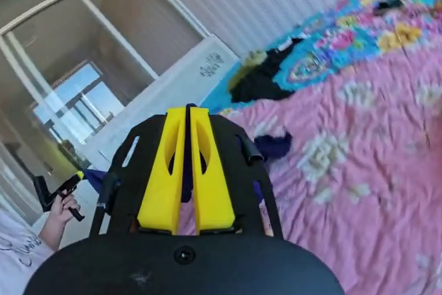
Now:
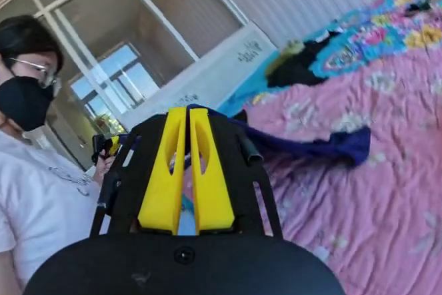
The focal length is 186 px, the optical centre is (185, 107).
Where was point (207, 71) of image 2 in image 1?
[168, 88]
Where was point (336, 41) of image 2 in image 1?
[300, 48]
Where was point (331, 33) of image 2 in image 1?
[294, 39]
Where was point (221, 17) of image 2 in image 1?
[180, 31]
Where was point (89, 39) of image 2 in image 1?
[45, 63]
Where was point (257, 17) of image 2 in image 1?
[217, 28]
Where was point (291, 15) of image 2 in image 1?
[252, 24]
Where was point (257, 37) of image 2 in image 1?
[218, 49]
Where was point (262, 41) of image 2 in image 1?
[224, 53]
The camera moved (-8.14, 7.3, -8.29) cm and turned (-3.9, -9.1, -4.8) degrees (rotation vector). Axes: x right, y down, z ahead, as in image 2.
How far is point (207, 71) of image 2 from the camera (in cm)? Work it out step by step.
In image 1: (168, 88)
Lens distortion: small
Corrected for the turn = (168, 88) rotated by (3.9, 9.1, 4.8) degrees = (200, 75)
Disparity in x = 200 − 207 = -7 px, too small to triangulate
Estimated depth ≈ 188.7 cm
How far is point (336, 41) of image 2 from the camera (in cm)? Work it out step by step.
In image 1: (300, 48)
Lens distortion: too large to triangulate
Estimated depth ≈ 105.8 cm
